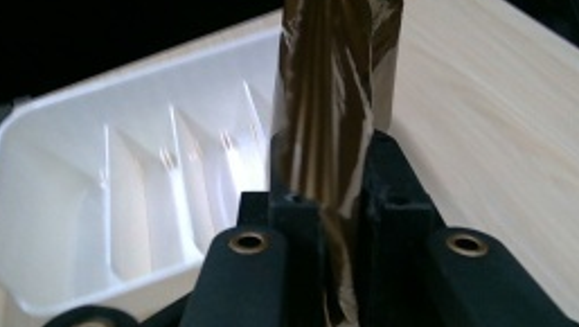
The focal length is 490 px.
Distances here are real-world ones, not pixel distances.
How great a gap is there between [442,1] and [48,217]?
419mm

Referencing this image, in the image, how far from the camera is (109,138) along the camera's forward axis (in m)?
0.35

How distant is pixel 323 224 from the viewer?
0.08 m

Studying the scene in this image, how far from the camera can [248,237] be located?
7.4 centimetres

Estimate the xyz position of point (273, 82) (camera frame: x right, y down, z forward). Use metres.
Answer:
(-0.012, -0.063, 0.376)

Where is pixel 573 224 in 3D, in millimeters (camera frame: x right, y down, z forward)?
(180, 38, 316)

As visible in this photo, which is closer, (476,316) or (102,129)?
(476,316)

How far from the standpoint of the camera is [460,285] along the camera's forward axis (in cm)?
6.4

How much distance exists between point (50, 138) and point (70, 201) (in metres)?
0.05

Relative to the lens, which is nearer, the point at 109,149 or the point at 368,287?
the point at 368,287

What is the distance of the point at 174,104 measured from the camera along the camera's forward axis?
0.37m

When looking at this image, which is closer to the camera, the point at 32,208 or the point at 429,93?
the point at 32,208

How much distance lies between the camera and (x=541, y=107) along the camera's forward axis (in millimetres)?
384

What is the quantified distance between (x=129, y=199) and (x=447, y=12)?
351 mm

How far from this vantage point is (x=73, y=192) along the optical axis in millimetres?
381

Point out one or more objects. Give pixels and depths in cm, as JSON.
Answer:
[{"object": "crinkled brown foil snack packet", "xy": [339, 48], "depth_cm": 7.4}]

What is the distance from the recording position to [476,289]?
6.2 cm

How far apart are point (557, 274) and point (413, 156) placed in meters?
0.12
